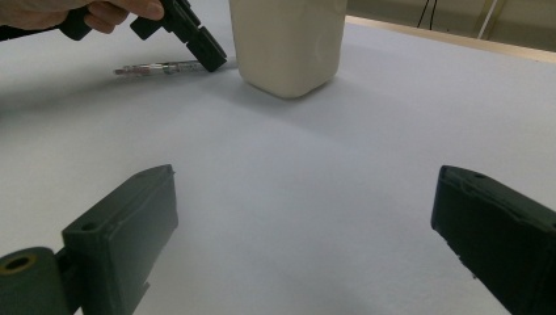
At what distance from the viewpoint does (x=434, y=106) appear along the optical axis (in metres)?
0.245

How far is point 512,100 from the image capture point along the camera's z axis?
0.249 meters

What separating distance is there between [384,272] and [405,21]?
57.02 inches

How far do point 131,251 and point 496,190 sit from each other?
0.092m

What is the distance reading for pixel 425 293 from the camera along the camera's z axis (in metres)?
0.131

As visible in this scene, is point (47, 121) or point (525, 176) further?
point (47, 121)

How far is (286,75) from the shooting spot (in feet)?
0.779

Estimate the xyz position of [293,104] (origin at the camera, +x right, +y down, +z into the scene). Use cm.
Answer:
(1.4, -4.7, 25.5)

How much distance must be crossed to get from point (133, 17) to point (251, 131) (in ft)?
1.272

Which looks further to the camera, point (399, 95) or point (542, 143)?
point (399, 95)

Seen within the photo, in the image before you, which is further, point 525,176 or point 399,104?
point 399,104

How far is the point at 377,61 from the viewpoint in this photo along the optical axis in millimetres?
316

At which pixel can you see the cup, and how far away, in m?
(289, 42), 0.219 m

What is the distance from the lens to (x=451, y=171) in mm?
84

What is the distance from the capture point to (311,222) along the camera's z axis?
0.163 m

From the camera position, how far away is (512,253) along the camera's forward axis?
66mm

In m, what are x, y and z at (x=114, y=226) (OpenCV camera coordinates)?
(-0.035, 0.015, 0.060)

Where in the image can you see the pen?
(158, 66)

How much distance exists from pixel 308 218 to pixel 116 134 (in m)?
0.173
